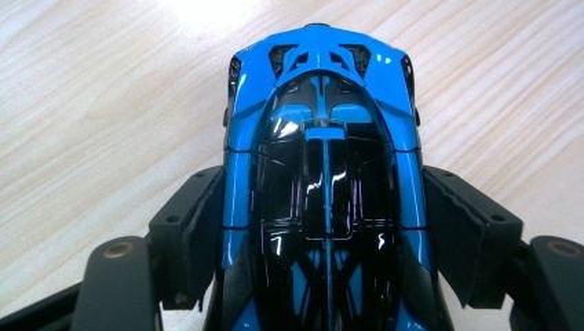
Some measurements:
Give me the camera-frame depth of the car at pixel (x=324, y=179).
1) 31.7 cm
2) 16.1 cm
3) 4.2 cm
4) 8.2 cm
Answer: 4) 8.2 cm
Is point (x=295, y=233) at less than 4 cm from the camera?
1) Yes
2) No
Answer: 2) No
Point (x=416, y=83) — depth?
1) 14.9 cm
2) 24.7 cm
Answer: 1) 14.9 cm
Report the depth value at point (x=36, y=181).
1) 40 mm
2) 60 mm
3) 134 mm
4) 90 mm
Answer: 3) 134 mm
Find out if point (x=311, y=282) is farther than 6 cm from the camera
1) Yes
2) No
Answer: 1) Yes
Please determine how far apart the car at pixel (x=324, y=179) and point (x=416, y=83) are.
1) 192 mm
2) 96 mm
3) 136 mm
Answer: 2) 96 mm
